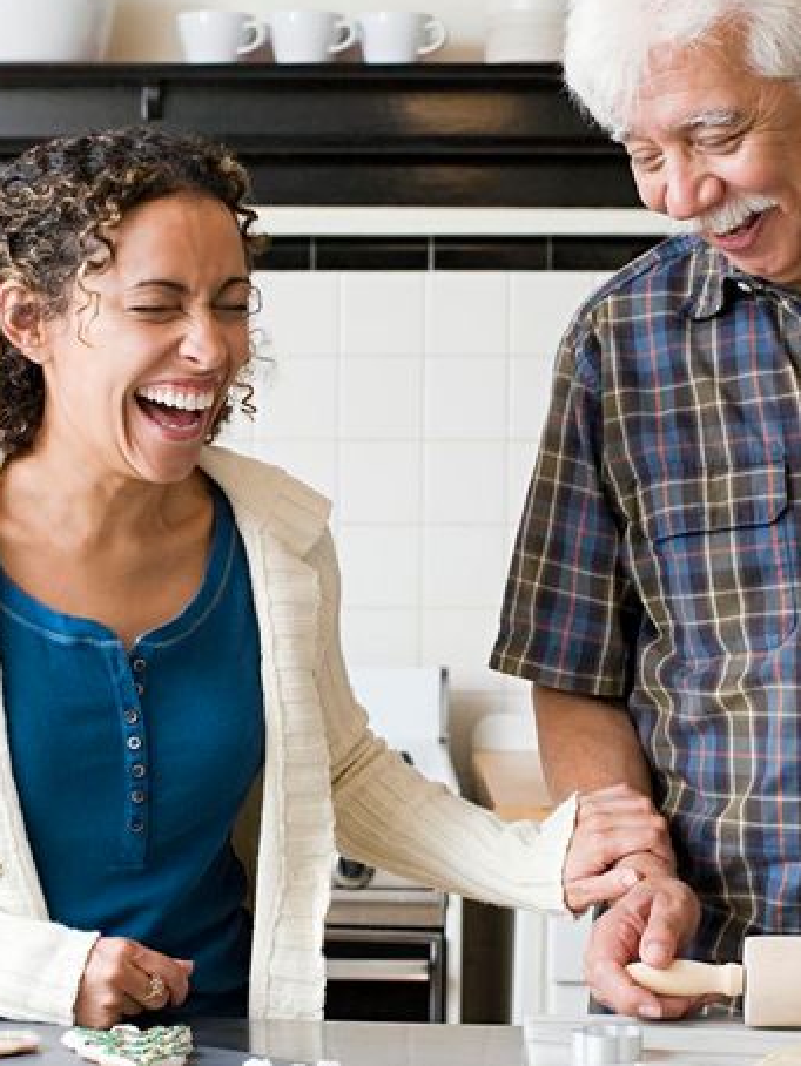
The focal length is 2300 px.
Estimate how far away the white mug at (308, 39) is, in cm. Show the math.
Opposite edges: (269, 36), (359, 36)
Physical span ≈ 13.1 cm
Span in pixels = 359 - 269 = 90 px
Distance from the camera = focal length × physical span / span in pixels = 2300 × 13.1 / 90 = 334.8 cm
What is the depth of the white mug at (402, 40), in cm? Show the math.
Opposite edges: (359, 37), (447, 37)
Physical span ≈ 12.7 cm
Span in pixels = 447 - 359 = 88 px
Distance from the camera = focal length × physical span / span in pixels = 2300 × 12.7 / 88 = 331.9 cm
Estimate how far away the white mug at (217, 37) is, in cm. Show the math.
Opposite edges: (177, 33), (268, 33)
Physical span ≈ 13.2 cm
Span in pixels = 268 - 177 = 91 px
Distance from the camera = focal length × physical span / span in pixels = 2300 × 13.2 / 91 = 333.6 cm
